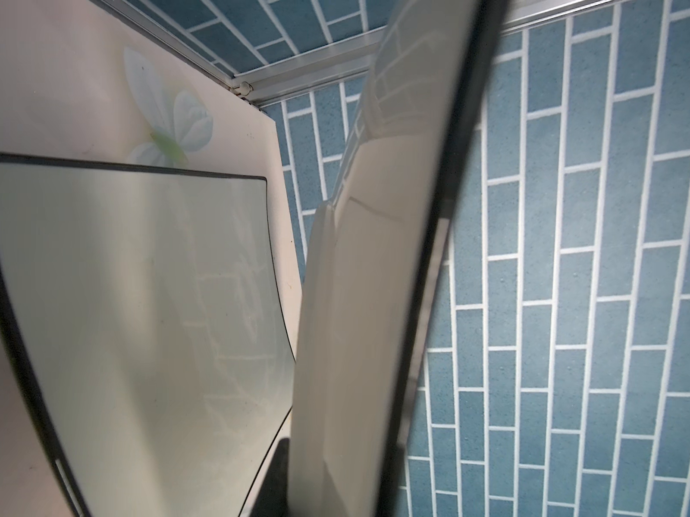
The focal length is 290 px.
depth reading for the spot at <187, 79> (centimetres) = 21.0
depth of the spot at <127, 323> (centimetres) = 13.3
direct distance the spot at <3, 426>–the spot at <91, 345> (centimetres) = 3.7
straight-line distance the spot at <221, 470> to the spot at <539, 272> (centimetres) = 42.3
